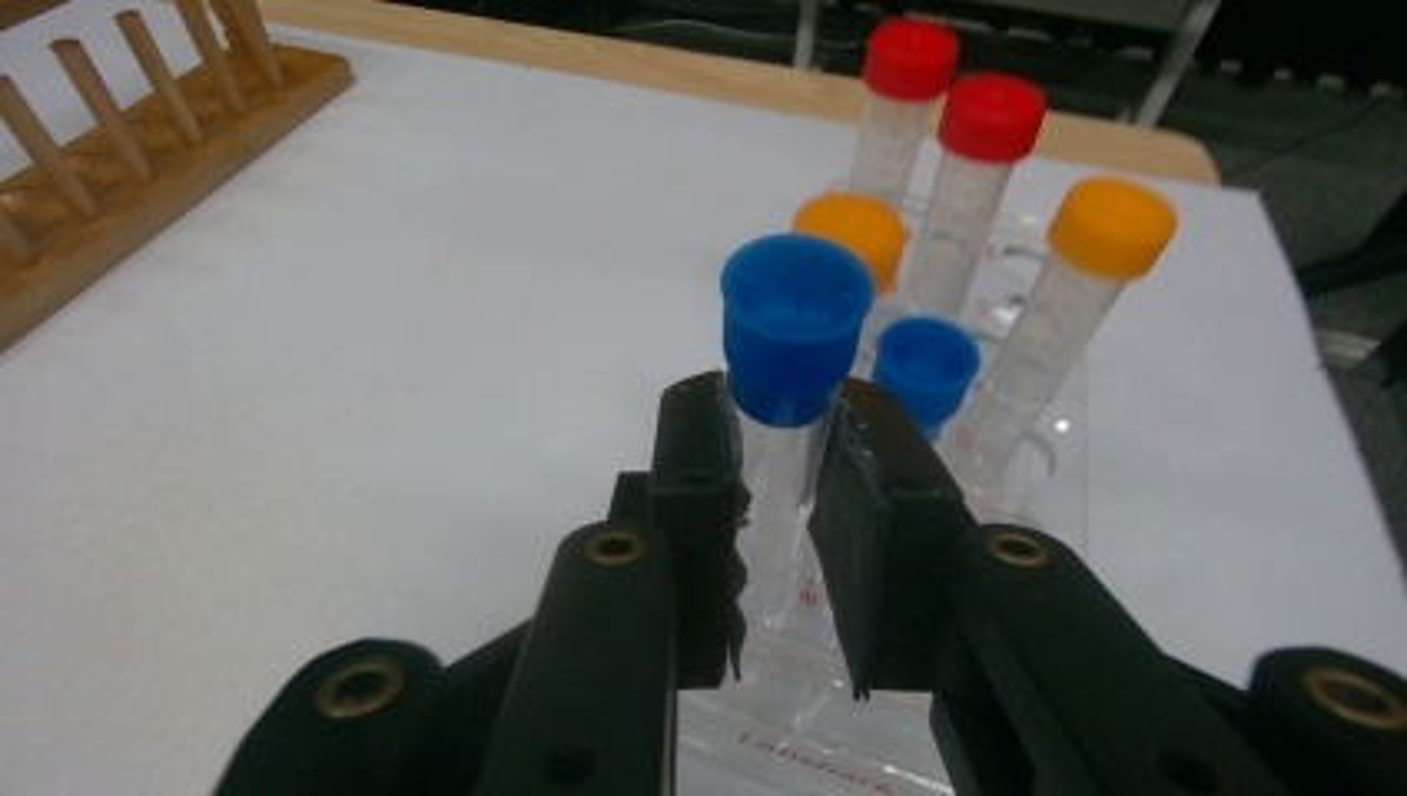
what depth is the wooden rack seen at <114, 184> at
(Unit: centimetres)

approximately 31.2 centimetres

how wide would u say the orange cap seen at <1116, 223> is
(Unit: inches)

approximately 0.8 inches

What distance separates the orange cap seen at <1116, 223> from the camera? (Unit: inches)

approximately 5.3 inches

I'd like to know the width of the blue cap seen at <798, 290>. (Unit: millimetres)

approximately 13 millimetres

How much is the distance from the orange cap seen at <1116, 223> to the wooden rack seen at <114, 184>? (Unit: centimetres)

approximately 38.3 centimetres

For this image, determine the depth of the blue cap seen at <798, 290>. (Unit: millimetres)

approximately 70 millimetres

